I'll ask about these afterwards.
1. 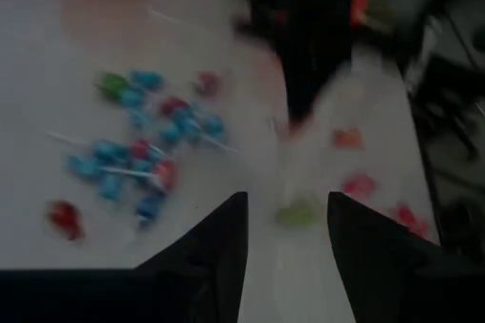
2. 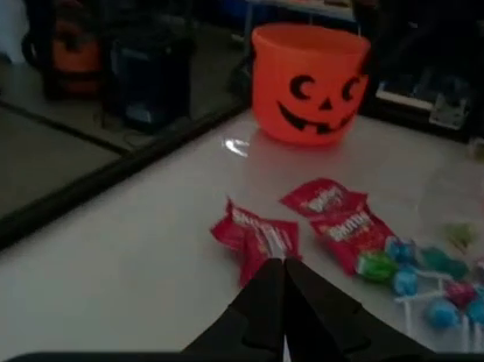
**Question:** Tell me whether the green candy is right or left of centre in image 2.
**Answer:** right

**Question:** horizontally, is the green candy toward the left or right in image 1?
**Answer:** left

